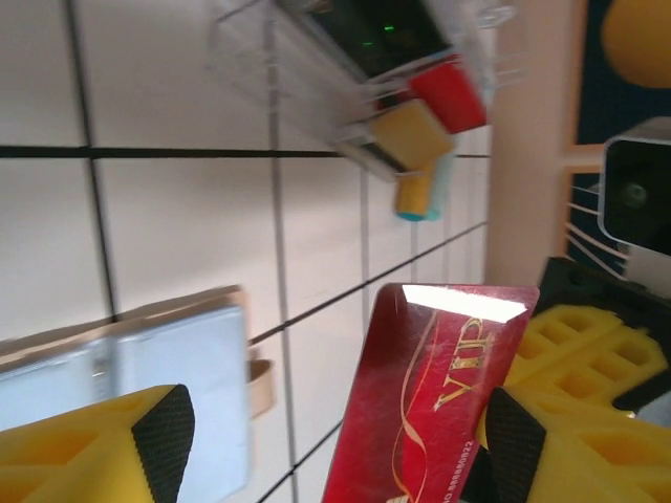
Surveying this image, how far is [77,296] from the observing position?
0.146m

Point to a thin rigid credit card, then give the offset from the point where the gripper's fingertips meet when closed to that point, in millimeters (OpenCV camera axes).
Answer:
(425,403), offset (23, 5, 15)

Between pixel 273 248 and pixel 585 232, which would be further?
pixel 585 232

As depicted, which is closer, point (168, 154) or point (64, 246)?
point (64, 246)

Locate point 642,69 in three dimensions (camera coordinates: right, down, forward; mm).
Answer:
(423, -253, 563)

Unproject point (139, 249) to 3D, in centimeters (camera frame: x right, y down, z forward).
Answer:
(-7.8, -0.2, 16.5)

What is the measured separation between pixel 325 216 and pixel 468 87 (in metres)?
0.118

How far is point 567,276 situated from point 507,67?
0.574 meters

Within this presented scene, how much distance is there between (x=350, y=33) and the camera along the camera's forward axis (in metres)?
0.196

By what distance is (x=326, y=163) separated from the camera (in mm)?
269

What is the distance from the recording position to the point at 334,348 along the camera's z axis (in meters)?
0.299

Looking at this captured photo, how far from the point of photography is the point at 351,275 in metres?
0.309

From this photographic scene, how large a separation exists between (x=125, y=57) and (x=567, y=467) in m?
0.179

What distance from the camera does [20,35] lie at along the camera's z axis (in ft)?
0.412

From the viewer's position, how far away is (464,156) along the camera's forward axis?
524 millimetres

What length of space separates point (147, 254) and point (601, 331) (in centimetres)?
17.2

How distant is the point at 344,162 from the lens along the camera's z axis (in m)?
0.286

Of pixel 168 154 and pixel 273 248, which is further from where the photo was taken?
pixel 273 248
